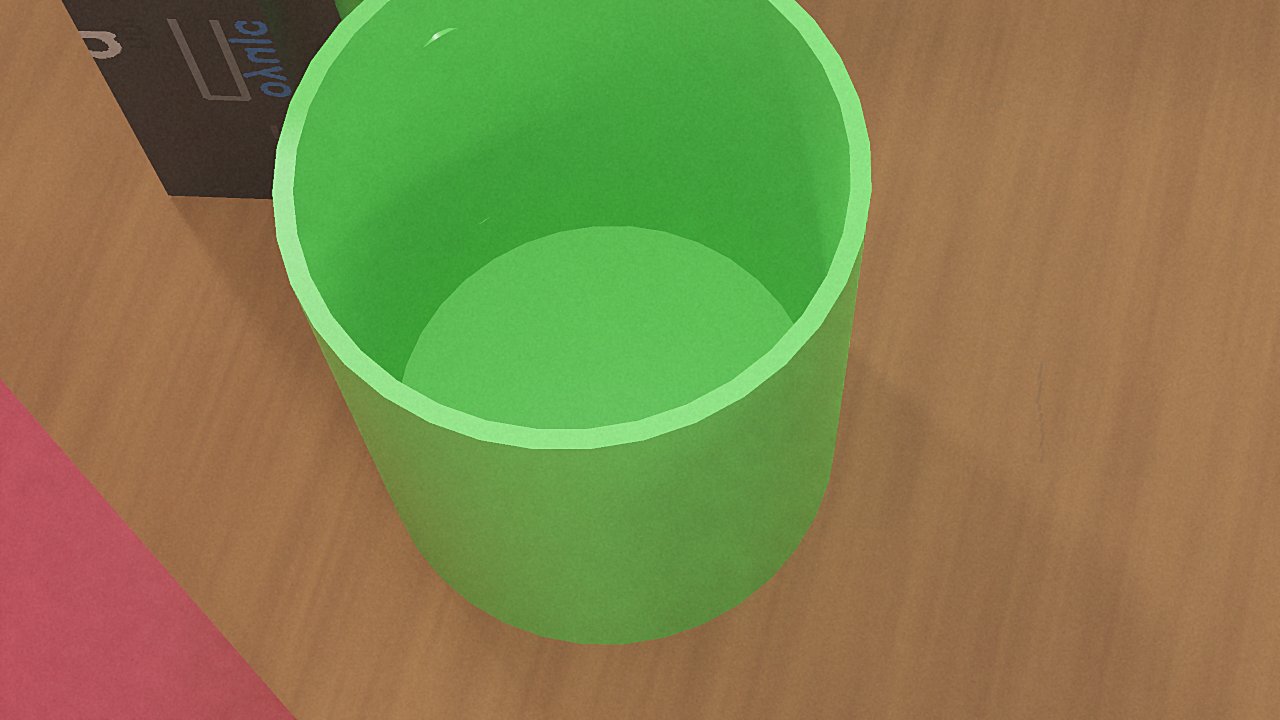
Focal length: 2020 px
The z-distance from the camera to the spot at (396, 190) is 13.7 in.
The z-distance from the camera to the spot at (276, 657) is 14.7 in.
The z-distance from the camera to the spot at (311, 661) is 14.7 in.
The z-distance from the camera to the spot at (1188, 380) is 15.3 in.
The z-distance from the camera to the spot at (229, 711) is 12.5 in.
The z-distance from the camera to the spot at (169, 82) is 14.5 in.
